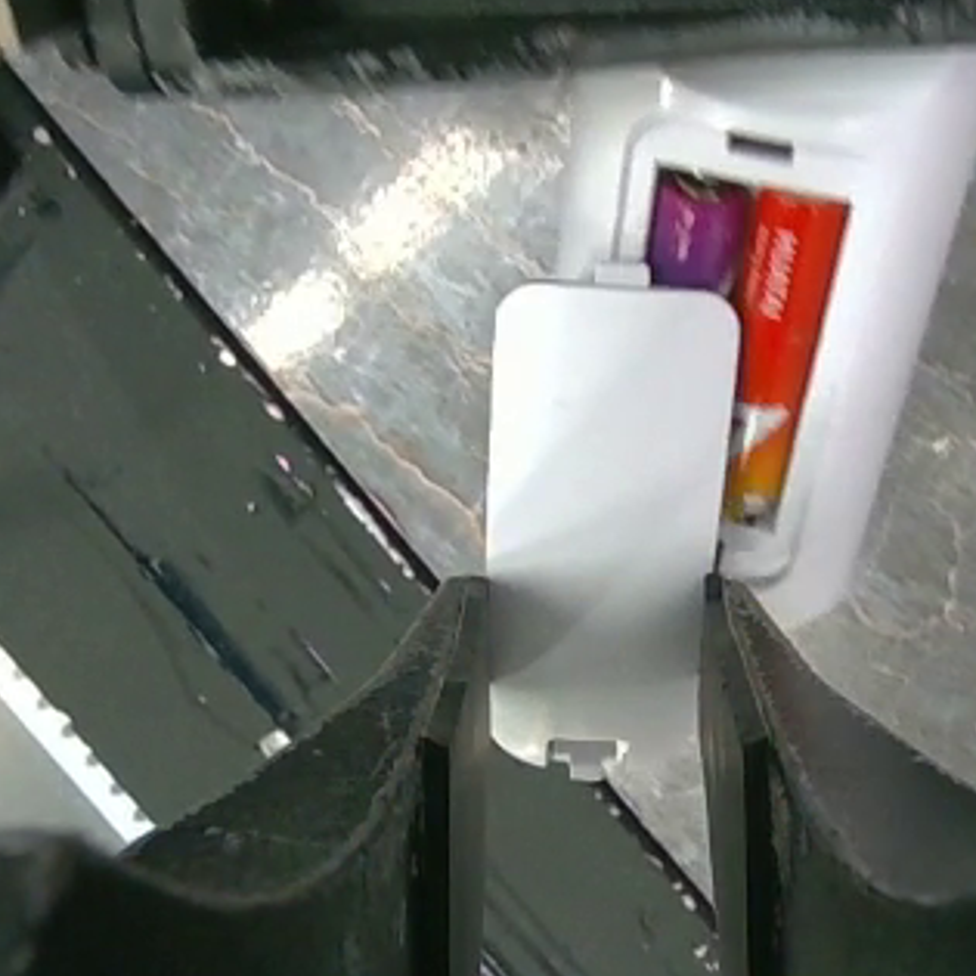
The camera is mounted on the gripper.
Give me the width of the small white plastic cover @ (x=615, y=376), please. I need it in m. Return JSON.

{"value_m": 0.026}

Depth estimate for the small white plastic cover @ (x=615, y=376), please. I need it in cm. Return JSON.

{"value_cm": 13.7}

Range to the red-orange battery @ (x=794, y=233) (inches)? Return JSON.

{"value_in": 5.1}

